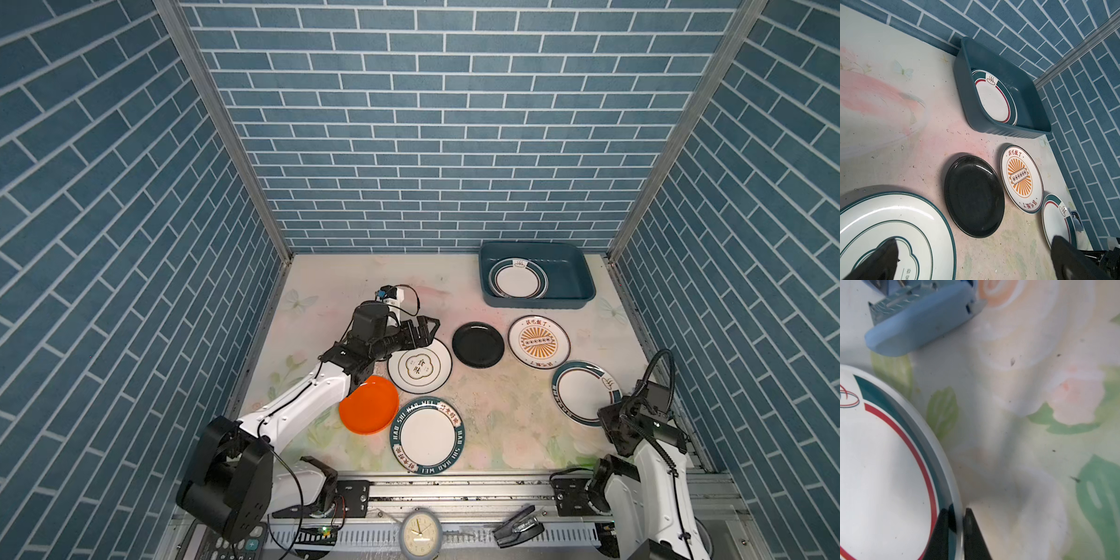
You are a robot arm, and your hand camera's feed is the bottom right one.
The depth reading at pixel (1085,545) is 93mm.
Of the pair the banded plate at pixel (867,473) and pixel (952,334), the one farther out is the banded plate at pixel (867,473).
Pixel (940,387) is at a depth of 95mm.
